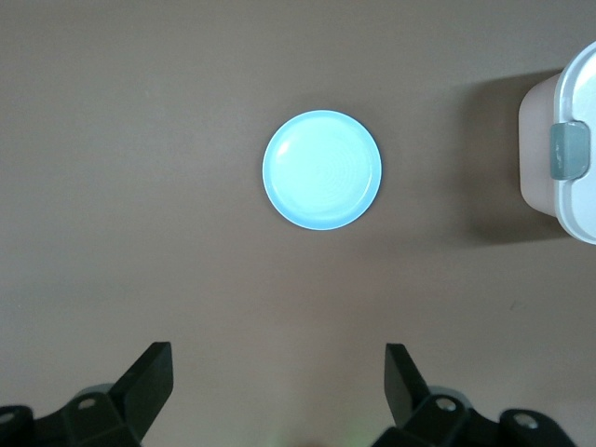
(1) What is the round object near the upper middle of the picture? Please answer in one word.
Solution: Plate
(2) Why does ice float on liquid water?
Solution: Ice floats because it is less dense than liquid water.
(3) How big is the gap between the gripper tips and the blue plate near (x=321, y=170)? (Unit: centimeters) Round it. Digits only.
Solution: 44
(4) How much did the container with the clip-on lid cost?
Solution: The photo can't tell me that.
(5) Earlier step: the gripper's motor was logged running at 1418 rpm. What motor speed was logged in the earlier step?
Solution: 1418 rpm
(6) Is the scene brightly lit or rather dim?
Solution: Rather dim, with soft shadows
